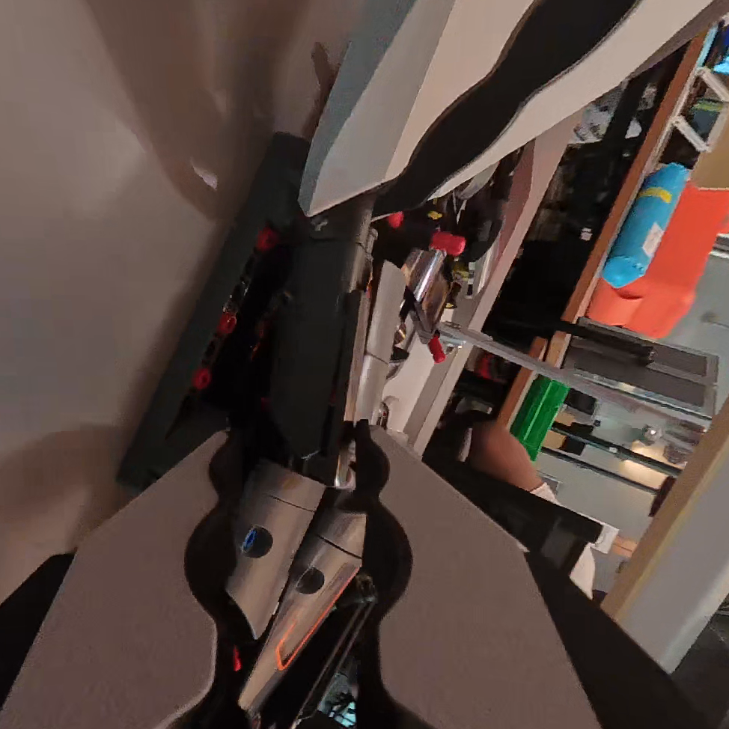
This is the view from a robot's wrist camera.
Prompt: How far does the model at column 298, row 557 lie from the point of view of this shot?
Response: 6.2 in.

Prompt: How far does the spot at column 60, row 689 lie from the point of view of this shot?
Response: 2.4 in.

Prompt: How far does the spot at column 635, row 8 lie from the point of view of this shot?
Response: 5.4 in.

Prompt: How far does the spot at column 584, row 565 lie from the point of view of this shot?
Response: 41.0 in.

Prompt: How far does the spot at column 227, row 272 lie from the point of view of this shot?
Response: 6.4 in.

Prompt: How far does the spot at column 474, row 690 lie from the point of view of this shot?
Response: 2.6 in.

